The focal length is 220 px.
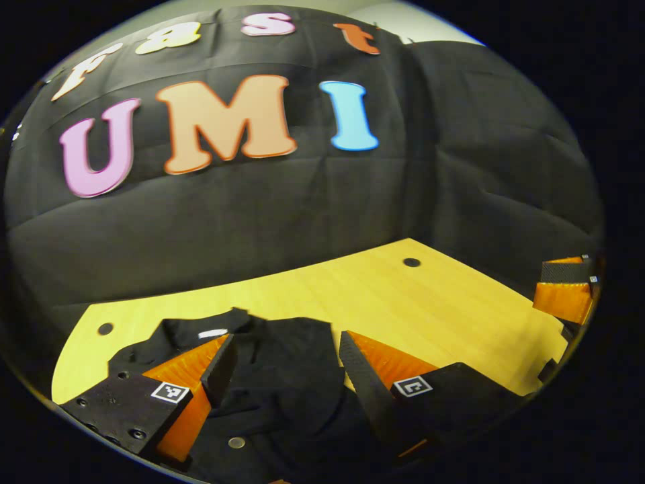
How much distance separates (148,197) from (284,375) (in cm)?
52.1

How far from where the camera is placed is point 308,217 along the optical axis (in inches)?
22.97

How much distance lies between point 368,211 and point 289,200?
24.5cm

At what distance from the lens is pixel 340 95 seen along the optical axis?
48.4 centimetres

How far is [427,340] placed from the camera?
0.29m

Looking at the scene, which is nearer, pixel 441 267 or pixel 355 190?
pixel 441 267

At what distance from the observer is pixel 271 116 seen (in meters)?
0.45

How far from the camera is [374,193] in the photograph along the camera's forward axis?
618mm

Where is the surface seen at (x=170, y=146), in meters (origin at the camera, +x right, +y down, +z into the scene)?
(-0.351, -0.269, 0.367)

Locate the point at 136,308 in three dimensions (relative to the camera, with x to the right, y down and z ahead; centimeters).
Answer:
(-44.1, 18.7, 34.2)

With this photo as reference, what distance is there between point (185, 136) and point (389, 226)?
0.67 m

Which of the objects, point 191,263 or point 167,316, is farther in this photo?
point 191,263

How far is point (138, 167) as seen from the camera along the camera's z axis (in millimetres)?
343

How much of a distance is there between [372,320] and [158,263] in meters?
0.54

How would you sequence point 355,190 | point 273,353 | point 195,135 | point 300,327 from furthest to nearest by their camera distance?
point 355,190 > point 195,135 > point 300,327 > point 273,353

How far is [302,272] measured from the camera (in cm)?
53.5

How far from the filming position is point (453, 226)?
0.63m

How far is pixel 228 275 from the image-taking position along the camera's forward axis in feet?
1.79

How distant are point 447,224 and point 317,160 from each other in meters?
0.48

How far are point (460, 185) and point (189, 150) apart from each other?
81.0cm

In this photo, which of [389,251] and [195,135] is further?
[389,251]

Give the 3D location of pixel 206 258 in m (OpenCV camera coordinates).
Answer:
(-0.304, 0.050, 0.499)

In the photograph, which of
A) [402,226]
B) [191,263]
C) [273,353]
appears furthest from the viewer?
[402,226]
